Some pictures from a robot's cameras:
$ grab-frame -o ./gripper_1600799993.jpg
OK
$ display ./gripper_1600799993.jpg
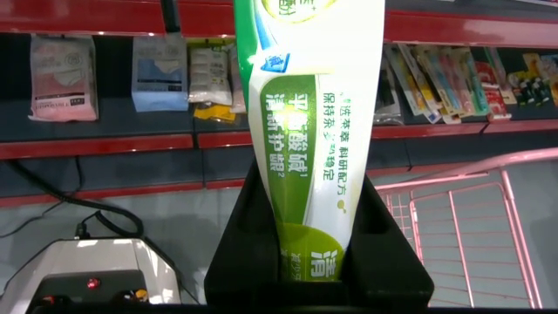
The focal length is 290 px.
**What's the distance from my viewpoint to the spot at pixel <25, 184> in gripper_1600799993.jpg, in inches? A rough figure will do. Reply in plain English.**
It's roughly 37 inches from the lens.

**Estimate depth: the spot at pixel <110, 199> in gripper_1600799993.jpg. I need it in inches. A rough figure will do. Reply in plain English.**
42 inches or so.

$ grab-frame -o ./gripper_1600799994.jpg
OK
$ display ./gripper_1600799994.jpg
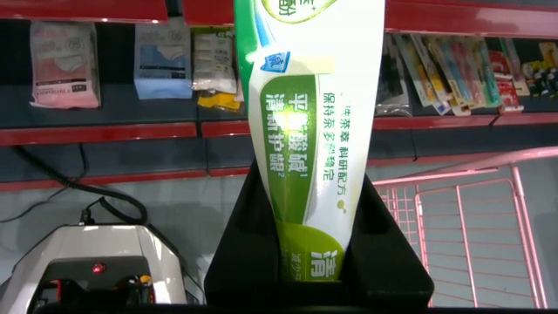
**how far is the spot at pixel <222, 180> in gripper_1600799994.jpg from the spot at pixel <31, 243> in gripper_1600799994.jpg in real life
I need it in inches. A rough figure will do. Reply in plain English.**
About 27 inches.

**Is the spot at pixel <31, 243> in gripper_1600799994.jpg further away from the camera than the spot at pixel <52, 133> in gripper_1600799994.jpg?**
yep

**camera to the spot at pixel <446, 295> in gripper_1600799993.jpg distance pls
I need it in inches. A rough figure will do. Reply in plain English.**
Roughly 48 inches from the viewpoint.

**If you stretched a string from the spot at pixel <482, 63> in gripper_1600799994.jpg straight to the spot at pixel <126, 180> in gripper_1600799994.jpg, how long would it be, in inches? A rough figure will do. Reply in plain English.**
That's roughly 48 inches.

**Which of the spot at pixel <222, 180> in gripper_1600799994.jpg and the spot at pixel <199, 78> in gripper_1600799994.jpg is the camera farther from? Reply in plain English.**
The spot at pixel <222, 180> in gripper_1600799994.jpg.

